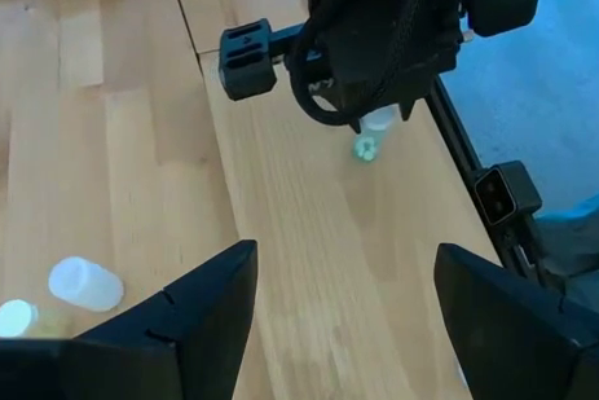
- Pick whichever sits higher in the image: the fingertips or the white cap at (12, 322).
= the fingertips
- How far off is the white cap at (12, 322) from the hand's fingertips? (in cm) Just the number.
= 29.1
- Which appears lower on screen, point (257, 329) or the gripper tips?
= point (257, 329)
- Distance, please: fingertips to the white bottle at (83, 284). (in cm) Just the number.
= 26.5
